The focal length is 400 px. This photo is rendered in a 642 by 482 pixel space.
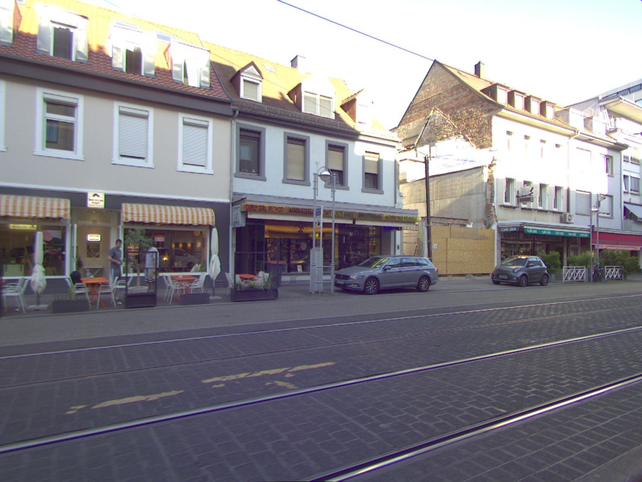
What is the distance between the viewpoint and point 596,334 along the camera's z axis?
7096mm

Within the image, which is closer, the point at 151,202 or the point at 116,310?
the point at 116,310

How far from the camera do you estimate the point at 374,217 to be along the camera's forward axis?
18.7 m

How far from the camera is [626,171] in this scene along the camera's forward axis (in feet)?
123

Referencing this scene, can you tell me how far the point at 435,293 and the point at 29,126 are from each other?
15.2 meters

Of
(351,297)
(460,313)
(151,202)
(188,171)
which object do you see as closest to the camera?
(460,313)

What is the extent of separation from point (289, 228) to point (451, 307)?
941cm

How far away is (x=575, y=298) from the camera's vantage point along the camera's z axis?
12529 mm

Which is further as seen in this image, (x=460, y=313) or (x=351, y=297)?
(x=351, y=297)

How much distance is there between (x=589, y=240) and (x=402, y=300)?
80.6ft

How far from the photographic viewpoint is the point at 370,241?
20.6 m

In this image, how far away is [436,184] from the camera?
96.6 ft

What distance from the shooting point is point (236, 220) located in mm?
16045

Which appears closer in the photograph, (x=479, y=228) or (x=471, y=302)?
(x=471, y=302)

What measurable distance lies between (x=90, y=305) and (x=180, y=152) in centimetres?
736

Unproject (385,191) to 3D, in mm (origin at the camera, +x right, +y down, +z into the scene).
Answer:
(3437, -2527, 21261)

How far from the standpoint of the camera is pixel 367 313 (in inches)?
353

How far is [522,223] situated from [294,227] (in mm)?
15308

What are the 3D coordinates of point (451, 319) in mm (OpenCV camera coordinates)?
(2708, 1573, 8331)

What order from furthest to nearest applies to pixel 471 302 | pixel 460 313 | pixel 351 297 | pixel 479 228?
pixel 479 228 → pixel 351 297 → pixel 471 302 → pixel 460 313

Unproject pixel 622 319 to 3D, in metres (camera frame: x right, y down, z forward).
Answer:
(6.45, 1.62, 8.70)

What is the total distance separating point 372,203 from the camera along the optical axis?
18.5m

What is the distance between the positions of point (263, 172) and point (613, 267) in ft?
80.2
